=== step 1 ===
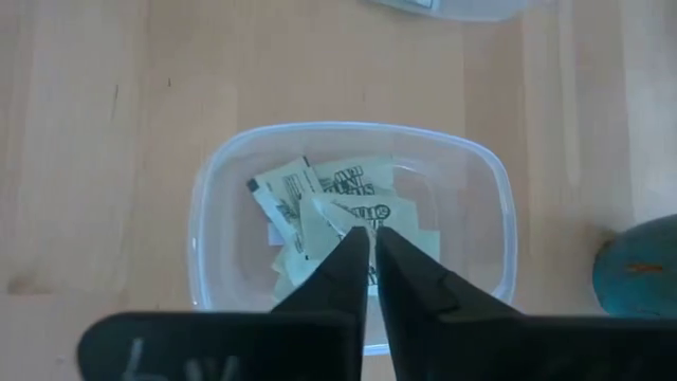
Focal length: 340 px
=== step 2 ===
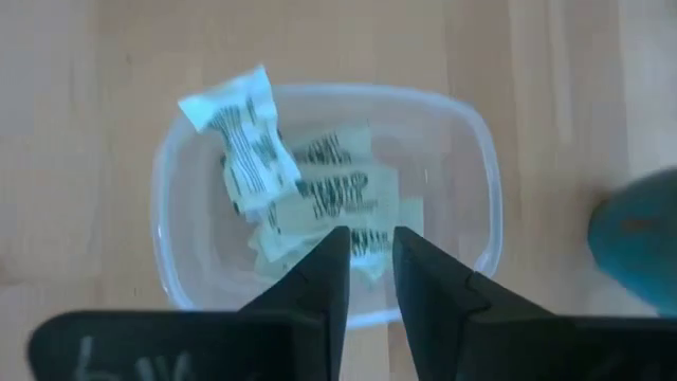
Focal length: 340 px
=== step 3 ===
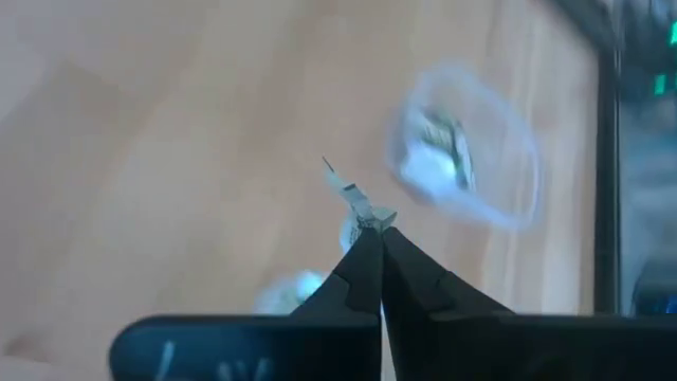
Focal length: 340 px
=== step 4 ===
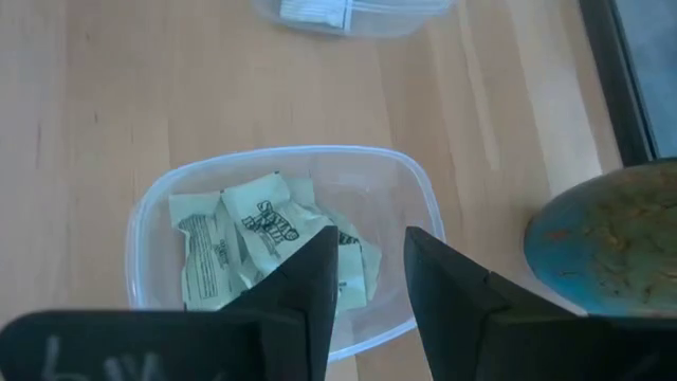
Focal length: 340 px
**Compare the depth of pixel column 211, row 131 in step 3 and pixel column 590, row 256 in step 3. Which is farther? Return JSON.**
{"answer": "pixel column 590, row 256 in step 3"}

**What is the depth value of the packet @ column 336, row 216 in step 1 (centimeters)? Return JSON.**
{"answer_cm": 16.5}

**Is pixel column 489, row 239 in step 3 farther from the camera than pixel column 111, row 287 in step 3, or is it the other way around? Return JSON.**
{"answer": "pixel column 489, row 239 in step 3"}

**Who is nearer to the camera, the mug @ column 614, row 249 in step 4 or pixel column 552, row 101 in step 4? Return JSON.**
{"answer": "mug @ column 614, row 249 in step 4"}

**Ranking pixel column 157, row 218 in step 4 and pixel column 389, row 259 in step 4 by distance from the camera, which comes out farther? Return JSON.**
{"answer": "pixel column 389, row 259 in step 4"}

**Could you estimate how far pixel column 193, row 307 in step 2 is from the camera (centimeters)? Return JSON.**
{"answer_cm": 16.8}

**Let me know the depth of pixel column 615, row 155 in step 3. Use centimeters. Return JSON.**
{"answer_cm": 46.5}

